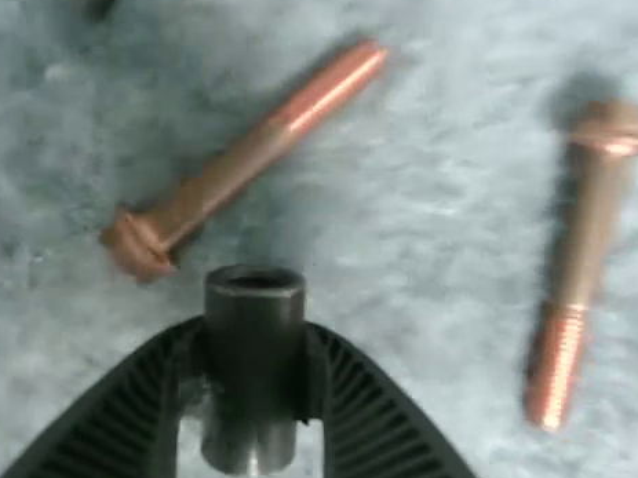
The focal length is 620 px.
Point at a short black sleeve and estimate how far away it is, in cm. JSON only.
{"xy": [252, 367], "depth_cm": 11.3}
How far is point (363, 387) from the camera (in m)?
0.11
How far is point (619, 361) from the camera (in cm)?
14.5
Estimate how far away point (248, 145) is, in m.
0.13
